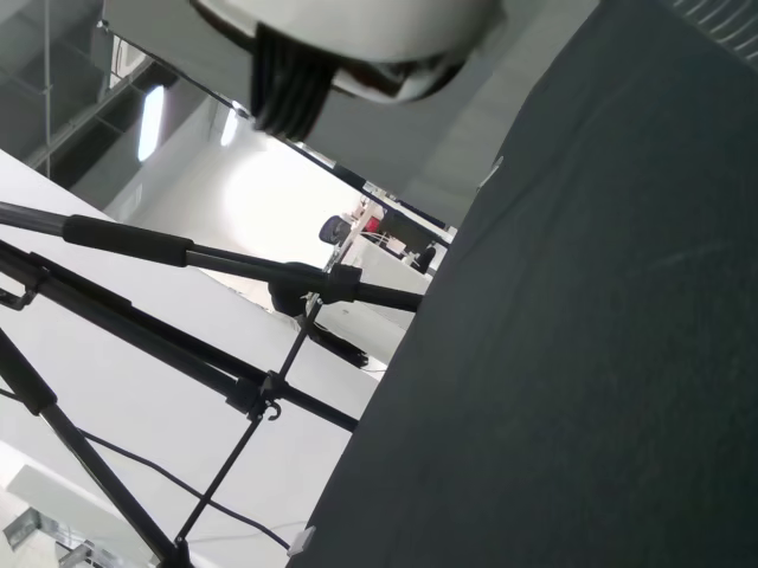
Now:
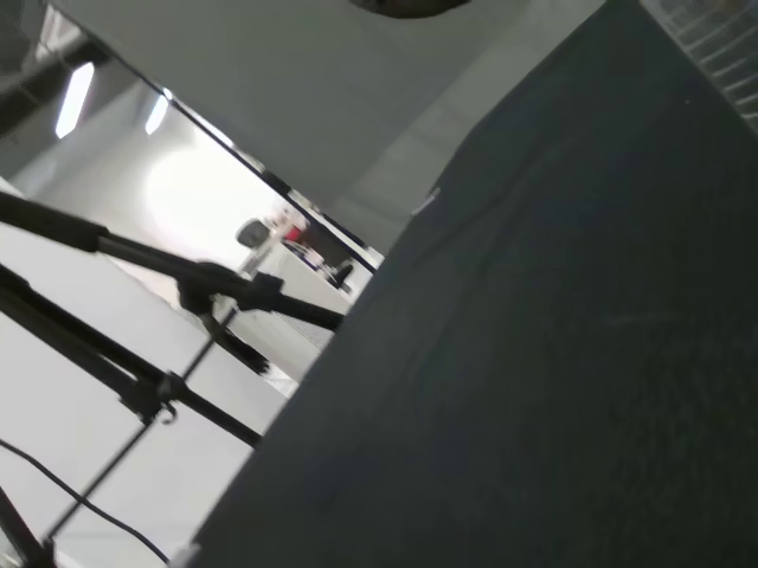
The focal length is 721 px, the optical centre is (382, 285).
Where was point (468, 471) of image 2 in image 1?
[543, 421]
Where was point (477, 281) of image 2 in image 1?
[542, 242]
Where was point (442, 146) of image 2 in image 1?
[507, 114]
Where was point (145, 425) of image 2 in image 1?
[253, 423]
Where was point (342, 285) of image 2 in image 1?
[427, 269]
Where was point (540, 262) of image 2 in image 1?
[600, 214]
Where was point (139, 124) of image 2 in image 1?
[213, 138]
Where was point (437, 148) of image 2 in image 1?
[502, 117]
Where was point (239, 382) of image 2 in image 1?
[336, 374]
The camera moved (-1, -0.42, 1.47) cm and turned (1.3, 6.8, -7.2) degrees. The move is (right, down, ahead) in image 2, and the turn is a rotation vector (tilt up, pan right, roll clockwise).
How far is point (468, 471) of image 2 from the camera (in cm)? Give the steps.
Match in image 1: (543, 421)
Lens distortion: small
With the camera's turn undone = (543, 421) rotated by (-1.3, -6.8, 7.2) degrees = (437, 449)
Shift in x = 437 - 468 = -31 px
Pixels from centre = 437 - 382 = 55 px
Depth = (focal length * move right - pixels from centre * move ahead) / shift = (721 * (-1) - 55 * 1.47) / (-31) = (-721 - 80.85) / (-31) = -801.85 / (-31) = 25.9 cm
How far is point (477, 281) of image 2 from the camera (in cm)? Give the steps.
Match in image 1: (542, 242)
Lens distortion: small
With the camera's turn undone = (542, 242) rotated by (-1.3, -6.8, 7.2) degrees = (457, 274)
Shift in x = 457 - 477 = -20 px
Pixels from centre = 457 - 382 = 75 px
Depth = (focal length * move right - pixels from centre * move ahead) / shift = (721 * (-1) - 75 * 1.47) / (-20) = (-721 - 110.25) / (-20) = -831.25 / (-20) = 41.6 cm
